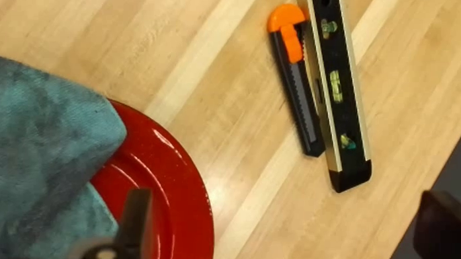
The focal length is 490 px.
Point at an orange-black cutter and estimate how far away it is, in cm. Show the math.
Pixel: (286, 20)
Edges: (284, 5), (306, 154)
Size in pixels = √((306 - 284)² + (154 - 5)²) = 151 px
Actual size ≈ 14.2 cm
Depth = focal length × actual size / size in pixels = 490 × 14.2 / 151 = 46.1 cm
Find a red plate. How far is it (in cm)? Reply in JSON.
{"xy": [151, 164], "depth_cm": 40.0}
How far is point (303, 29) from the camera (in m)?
0.453
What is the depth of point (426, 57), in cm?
52.9
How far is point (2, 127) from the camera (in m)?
0.326
